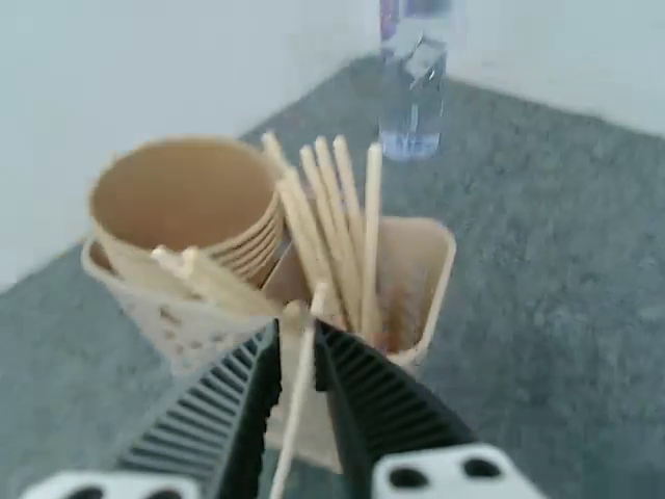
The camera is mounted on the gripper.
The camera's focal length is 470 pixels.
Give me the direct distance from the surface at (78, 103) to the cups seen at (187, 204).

about 8.9 inches

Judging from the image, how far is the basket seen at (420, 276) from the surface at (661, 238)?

about 11.2 inches

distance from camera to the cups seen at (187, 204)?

about 8.8 inches

